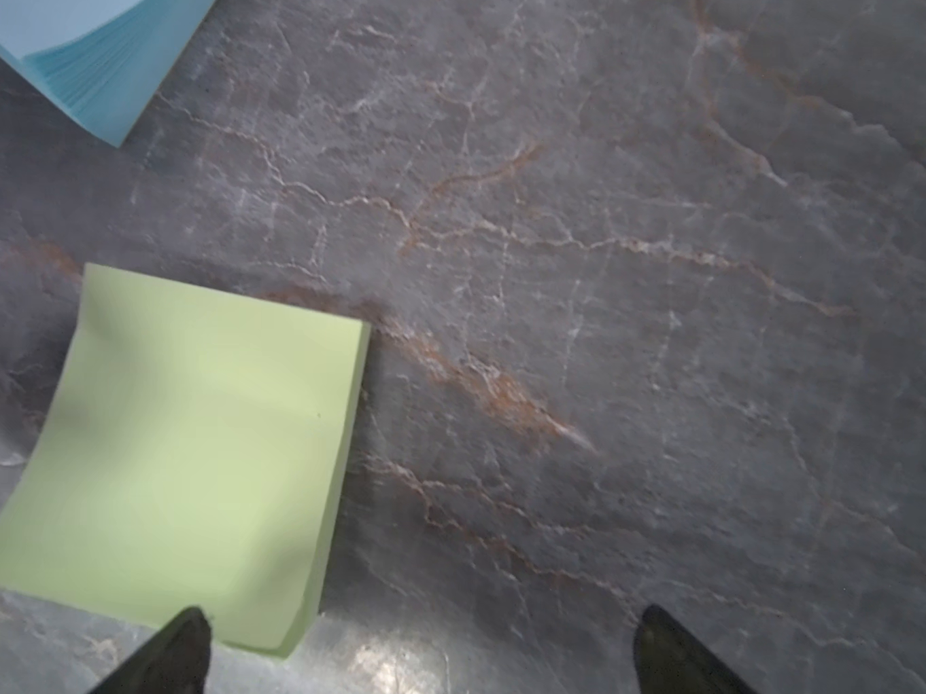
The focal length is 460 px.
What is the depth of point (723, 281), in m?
0.115
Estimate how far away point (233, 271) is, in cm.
12.8
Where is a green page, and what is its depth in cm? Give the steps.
Position in the image: (170, 506)
Opposite edges: (45, 424), (339, 493)
Size in the image = √((339 - 45)² + (493 - 424)²) = 302 px
Real size ≈ 8.4 cm
Distance from the camera = focal length · real size / size in the image = 460 · 8.4 / 302 = 12.8 cm
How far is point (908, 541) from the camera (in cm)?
10.9
